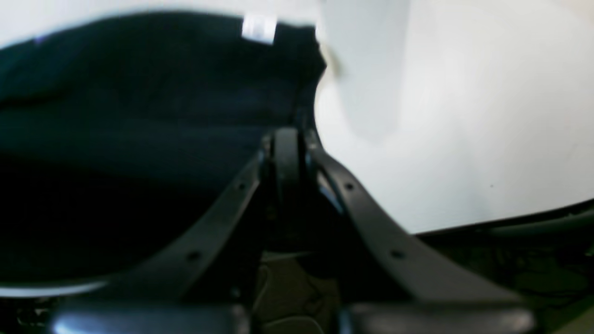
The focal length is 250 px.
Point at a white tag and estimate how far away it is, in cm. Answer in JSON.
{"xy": [259, 28], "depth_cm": 26.3}
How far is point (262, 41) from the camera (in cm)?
25.6
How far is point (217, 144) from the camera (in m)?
0.22
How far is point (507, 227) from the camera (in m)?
0.25
